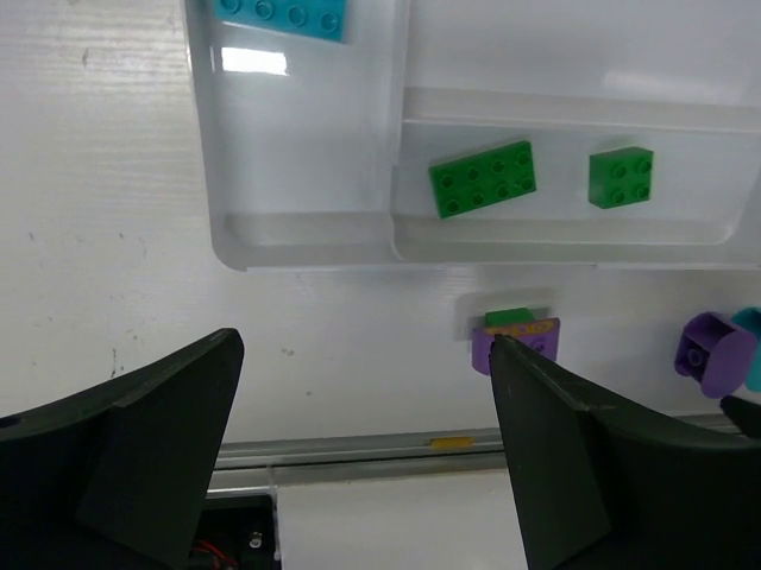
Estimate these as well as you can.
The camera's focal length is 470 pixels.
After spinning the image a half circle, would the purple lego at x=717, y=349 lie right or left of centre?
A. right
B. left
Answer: B
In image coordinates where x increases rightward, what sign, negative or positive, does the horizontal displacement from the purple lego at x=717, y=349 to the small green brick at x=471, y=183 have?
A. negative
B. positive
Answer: A
